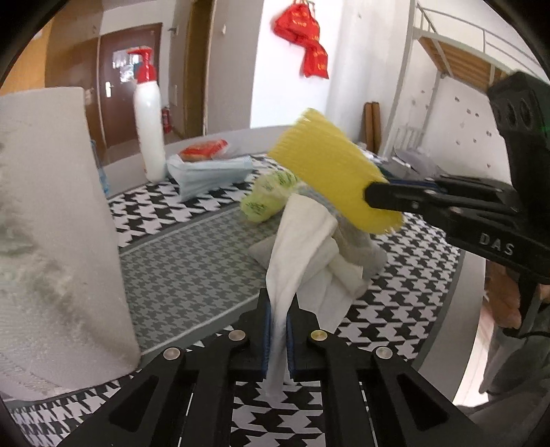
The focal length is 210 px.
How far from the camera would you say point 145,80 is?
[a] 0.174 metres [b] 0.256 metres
a
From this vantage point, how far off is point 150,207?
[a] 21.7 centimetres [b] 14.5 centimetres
a
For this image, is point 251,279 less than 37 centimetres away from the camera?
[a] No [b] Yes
b
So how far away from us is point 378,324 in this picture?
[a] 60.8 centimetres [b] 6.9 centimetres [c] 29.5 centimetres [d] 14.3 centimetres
d
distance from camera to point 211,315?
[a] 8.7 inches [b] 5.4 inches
b
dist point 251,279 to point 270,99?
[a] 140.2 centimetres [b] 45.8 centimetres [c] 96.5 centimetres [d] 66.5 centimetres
a
